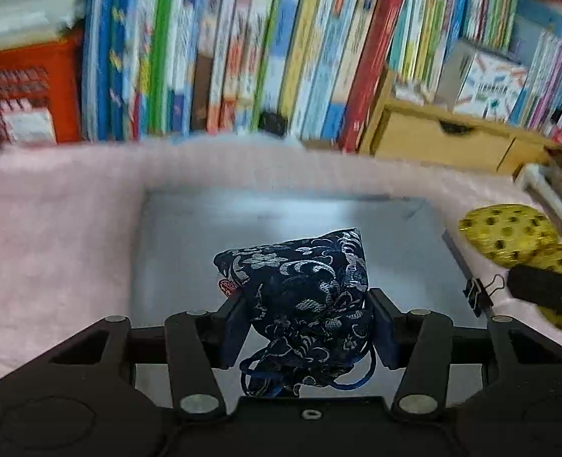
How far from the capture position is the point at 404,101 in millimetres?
454

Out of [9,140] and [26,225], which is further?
[9,140]

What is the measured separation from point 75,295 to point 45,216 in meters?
0.101

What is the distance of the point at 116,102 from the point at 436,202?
1.359 feet

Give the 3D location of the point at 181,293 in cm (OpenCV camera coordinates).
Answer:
(-8.1, 5.2, 29.3)

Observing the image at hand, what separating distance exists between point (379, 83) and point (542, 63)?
282mm

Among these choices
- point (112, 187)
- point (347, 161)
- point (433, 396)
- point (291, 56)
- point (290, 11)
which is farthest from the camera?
point (347, 161)

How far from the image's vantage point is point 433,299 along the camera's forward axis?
32.8 cm

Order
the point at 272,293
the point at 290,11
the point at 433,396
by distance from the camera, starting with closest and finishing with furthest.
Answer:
the point at 433,396, the point at 272,293, the point at 290,11

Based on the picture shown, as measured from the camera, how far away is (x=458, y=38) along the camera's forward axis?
0.444 meters

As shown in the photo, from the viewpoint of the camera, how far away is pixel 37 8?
0.260 m

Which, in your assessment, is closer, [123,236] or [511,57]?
[123,236]

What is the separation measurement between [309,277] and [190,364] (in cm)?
7.3

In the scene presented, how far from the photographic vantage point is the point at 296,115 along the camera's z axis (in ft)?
1.614

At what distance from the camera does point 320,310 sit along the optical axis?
135 millimetres

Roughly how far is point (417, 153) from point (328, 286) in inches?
16.31

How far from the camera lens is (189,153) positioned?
1.411 feet

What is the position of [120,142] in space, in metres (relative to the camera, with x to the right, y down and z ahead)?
(-0.197, -0.101, 0.417)

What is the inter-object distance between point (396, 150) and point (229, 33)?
0.268 m

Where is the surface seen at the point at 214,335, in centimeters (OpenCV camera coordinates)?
(-1.9, 3.1, 10.4)

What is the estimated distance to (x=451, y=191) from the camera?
0.478 meters

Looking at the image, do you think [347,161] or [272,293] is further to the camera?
[347,161]

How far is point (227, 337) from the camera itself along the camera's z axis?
10.8cm
